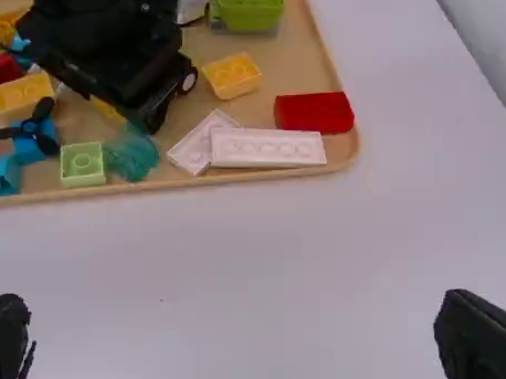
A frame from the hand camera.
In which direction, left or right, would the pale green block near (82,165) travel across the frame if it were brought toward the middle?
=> right
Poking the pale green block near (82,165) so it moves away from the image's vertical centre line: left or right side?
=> right
